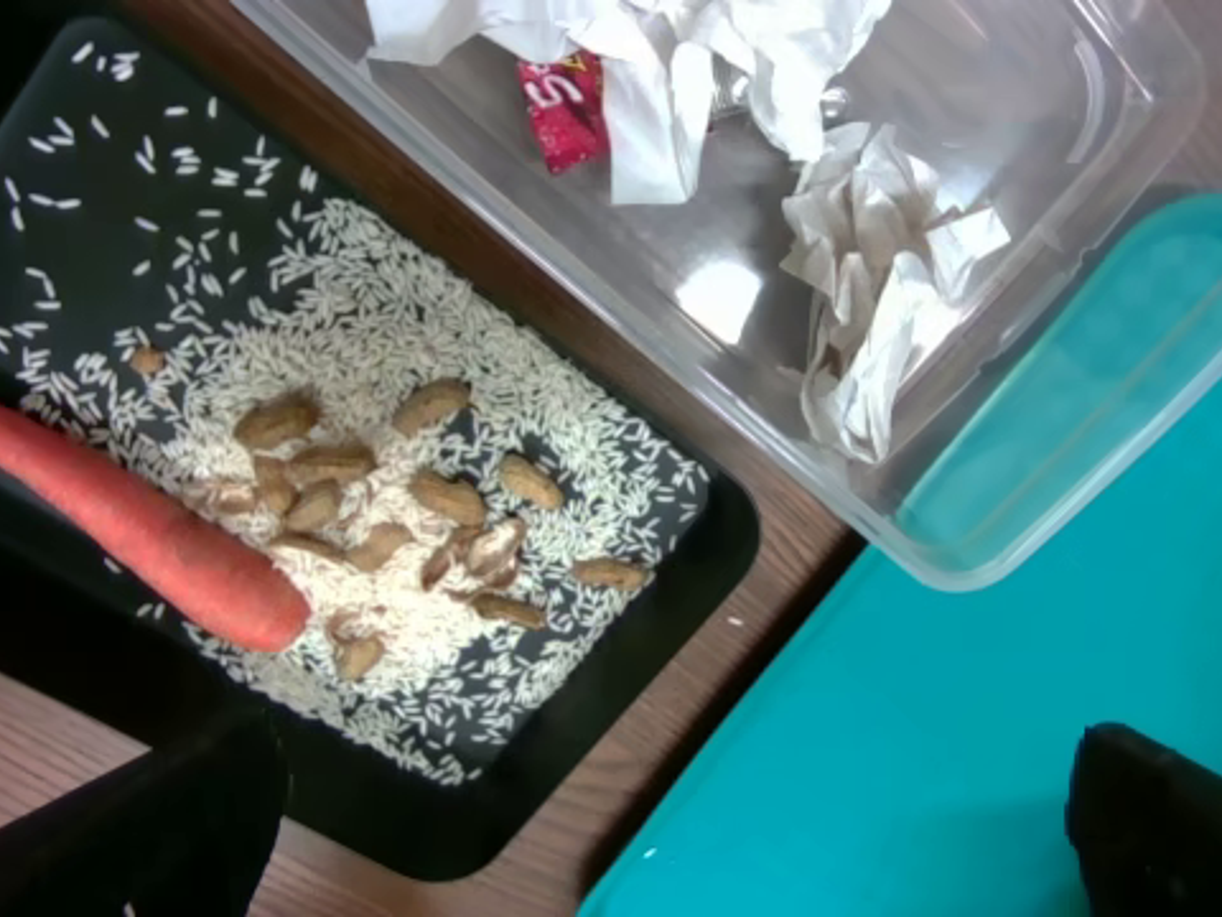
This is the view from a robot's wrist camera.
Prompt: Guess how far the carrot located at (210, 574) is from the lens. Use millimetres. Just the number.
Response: 269

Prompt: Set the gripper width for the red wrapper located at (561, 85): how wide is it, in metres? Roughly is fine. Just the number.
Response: 0.02

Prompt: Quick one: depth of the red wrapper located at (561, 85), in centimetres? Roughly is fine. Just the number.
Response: 22

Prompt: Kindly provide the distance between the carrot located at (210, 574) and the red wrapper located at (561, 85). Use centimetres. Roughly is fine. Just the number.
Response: 19

